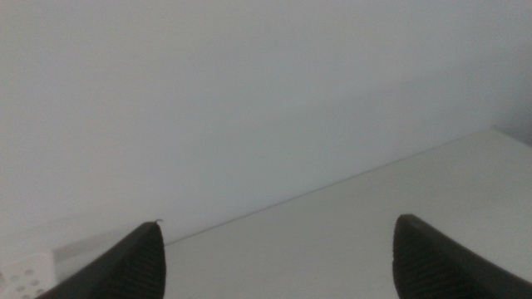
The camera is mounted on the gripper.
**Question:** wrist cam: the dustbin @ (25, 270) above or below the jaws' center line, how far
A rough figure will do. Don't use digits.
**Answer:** twenty-two centimetres down

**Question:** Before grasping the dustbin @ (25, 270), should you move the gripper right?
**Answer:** no

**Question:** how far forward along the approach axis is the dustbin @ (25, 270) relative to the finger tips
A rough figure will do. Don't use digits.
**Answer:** twenty-six centimetres

